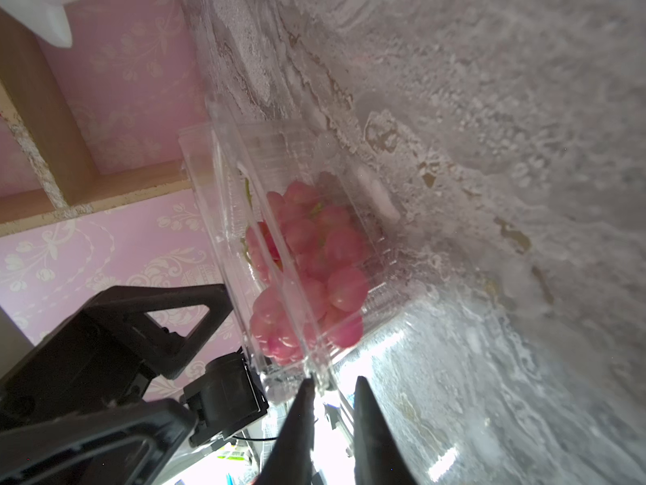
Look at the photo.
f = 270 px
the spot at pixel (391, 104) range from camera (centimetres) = 10.4
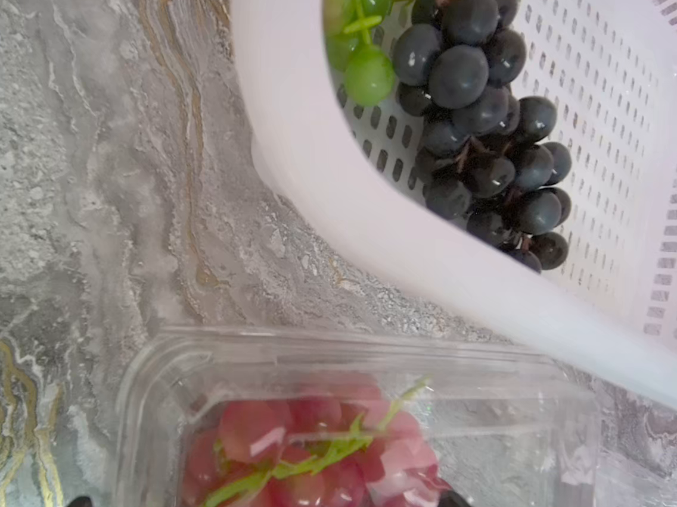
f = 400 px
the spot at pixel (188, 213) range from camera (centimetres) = 15.0
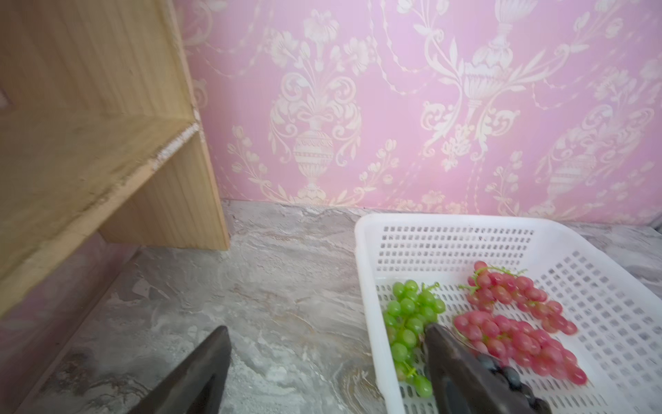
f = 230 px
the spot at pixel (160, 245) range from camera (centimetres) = 39.7
